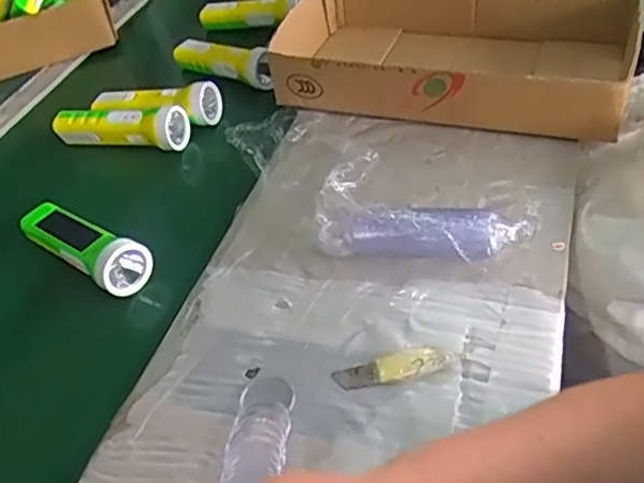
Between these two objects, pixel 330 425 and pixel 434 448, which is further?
pixel 330 425

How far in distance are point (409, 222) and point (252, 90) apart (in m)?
0.316

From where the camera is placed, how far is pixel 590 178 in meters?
0.662

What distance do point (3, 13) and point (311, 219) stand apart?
49.5 centimetres

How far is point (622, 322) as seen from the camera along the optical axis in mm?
557

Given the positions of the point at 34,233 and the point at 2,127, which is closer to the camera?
the point at 34,233

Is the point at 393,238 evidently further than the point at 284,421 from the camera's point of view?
Yes

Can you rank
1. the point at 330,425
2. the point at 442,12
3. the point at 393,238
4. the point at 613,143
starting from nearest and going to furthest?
the point at 330,425 → the point at 393,238 → the point at 613,143 → the point at 442,12

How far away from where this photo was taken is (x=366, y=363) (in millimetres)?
516

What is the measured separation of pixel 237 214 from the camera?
650 mm

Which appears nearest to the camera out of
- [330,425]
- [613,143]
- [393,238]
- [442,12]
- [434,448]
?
[434,448]

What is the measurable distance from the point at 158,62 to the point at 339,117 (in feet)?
1.192

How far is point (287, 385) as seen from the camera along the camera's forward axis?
51.3 centimetres

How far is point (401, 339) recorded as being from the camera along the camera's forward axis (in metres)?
0.531

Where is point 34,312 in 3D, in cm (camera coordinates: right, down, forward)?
(-28.5, 7.1, 65.2)

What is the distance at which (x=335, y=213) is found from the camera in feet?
1.962

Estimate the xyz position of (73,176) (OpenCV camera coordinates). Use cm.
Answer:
(-28.9, -7.5, 76.1)

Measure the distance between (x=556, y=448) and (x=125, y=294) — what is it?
15.93 inches

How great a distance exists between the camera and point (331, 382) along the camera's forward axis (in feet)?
1.694

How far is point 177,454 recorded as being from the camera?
1.600 feet

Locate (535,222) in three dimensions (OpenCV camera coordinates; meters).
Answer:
(0.202, -0.018, 0.589)

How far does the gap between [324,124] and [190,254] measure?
199mm

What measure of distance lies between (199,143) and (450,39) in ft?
1.063
